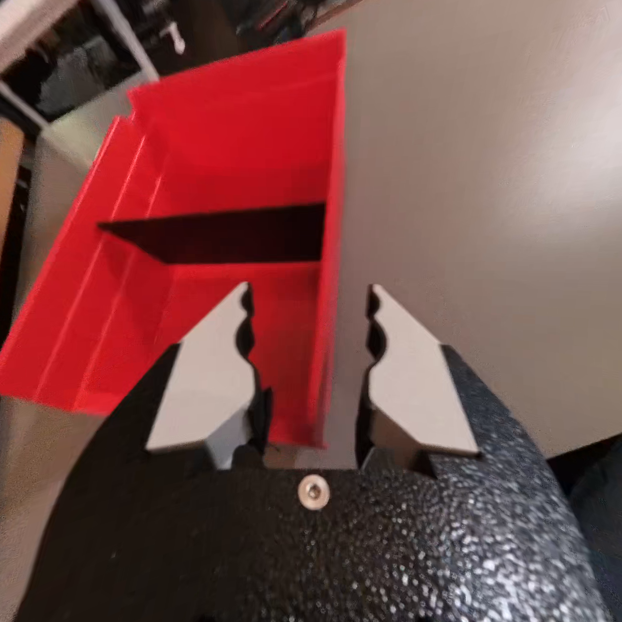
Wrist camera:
From where the picture was taken, the spot at pixel 2,518 is about ten inches away.
The picture puts the spot at pixel 473,359 at a depth of eight inches.
From the camera's viewpoint, the farther of the spot at pixel 132,201 and the spot at pixel 531,345 is the spot at pixel 132,201.
The spot at pixel 237,160 lies at roughly twelve inches from the camera.
The spot at pixel 406,83 is at a depth of twelve inches.
The camera sees the spot at pixel 343,216 at a depth of ten inches.
The real-world distance between the spot at pixel 406,83 and the spot at pixel 132,201 is approximately thirteen inches.
